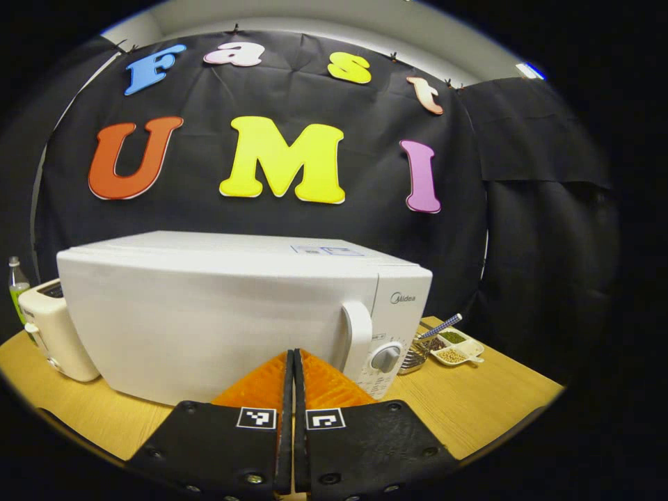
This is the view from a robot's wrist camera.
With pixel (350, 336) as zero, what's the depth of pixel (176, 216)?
The additional distance from the camera to pixel (176, 216), beyond pixel (350, 336), is 29.3cm.
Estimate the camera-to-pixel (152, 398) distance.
Pixel (152, 398) lies at roughly 13.3cm from the camera.
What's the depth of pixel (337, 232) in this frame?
Pixel (337, 232) lies at roughly 62.5cm from the camera.
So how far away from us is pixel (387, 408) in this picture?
Measured from the camera, pixel (387, 408) is 6.7cm away.
